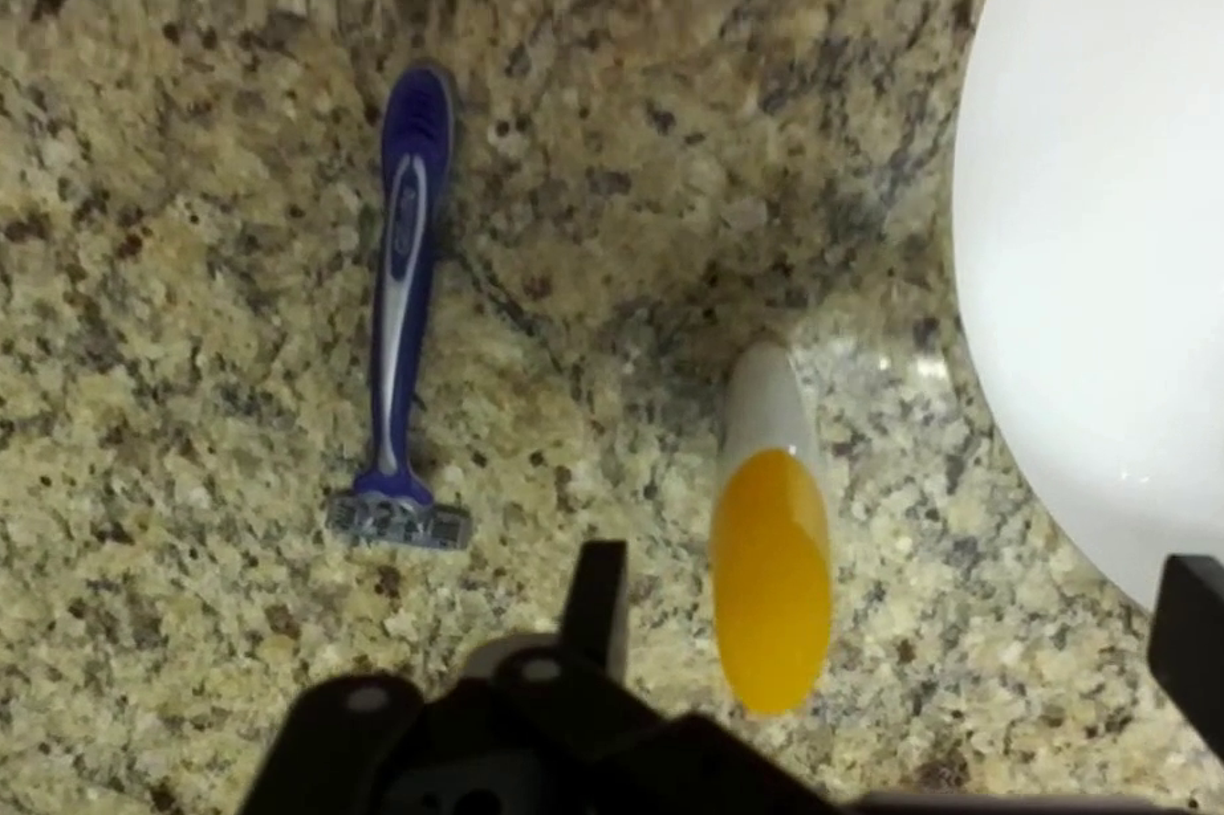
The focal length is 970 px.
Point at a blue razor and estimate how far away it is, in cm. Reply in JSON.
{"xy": [387, 513], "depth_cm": 27.0}
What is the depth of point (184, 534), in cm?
28.6
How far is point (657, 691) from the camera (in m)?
0.296
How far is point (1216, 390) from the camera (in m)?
0.405
